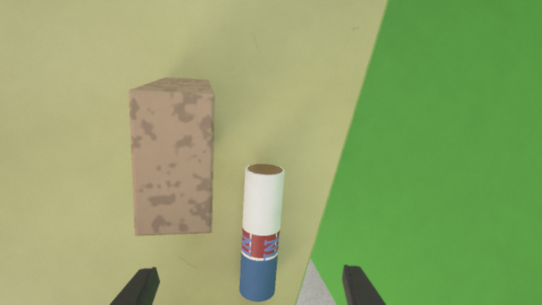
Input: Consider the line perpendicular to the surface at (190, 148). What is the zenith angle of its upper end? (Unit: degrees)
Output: 0
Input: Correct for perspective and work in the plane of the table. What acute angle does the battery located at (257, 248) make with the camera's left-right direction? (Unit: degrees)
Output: 86
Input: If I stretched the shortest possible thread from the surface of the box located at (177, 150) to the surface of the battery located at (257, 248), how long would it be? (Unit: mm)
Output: 18
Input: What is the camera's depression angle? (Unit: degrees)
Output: 71
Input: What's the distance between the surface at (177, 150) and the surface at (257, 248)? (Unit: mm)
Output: 91
